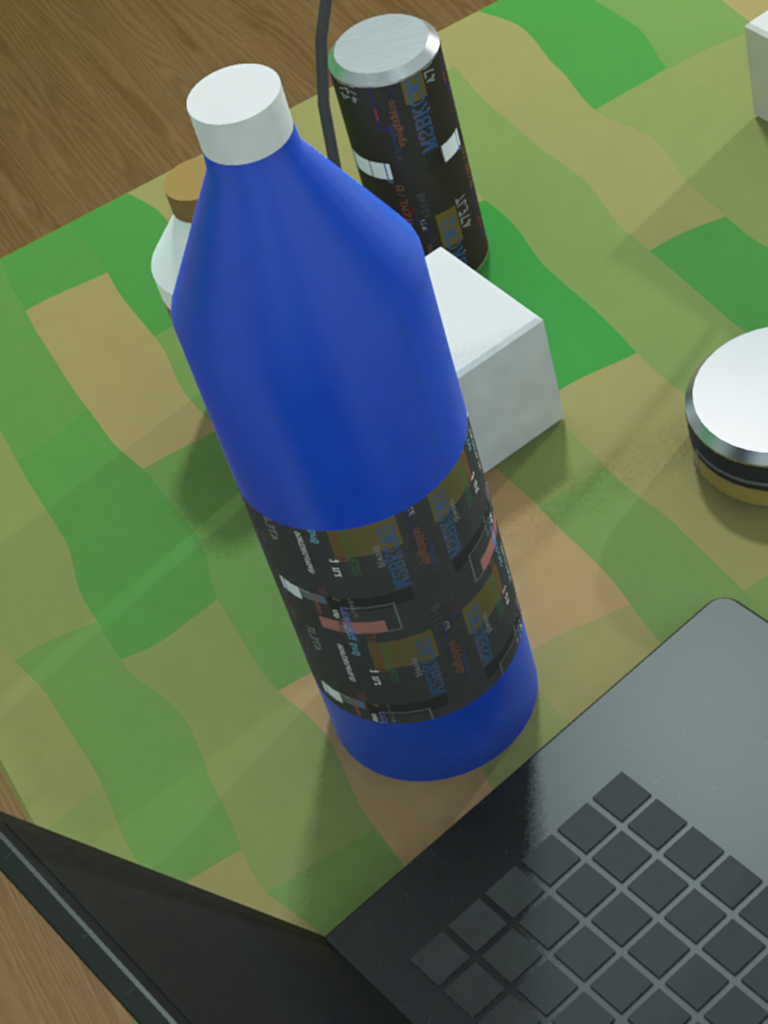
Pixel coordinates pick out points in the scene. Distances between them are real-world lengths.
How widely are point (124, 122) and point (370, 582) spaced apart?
2.003 meters

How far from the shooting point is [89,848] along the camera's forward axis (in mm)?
663

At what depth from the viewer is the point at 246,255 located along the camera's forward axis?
0.652 meters

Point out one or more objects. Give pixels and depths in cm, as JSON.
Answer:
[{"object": "bottle", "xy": [349, 441], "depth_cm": 68.9}]

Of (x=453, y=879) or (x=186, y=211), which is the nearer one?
(x=453, y=879)

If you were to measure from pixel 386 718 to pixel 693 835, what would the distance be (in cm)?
12.6

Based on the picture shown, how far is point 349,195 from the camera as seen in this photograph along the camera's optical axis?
664mm

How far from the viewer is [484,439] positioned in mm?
924

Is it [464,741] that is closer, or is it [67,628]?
[464,741]

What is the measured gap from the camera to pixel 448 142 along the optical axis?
971 mm

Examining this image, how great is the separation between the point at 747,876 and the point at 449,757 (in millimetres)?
130

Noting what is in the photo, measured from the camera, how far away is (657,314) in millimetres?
983

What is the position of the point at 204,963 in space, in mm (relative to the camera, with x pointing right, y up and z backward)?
(-55, -137, -626)

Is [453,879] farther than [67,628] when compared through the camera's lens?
No

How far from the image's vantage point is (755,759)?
78.9 centimetres

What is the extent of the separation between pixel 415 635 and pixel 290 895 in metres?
0.124

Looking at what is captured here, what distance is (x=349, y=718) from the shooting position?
0.816 meters

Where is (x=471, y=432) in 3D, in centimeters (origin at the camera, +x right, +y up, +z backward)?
(3.2, 2.9, -74.8)
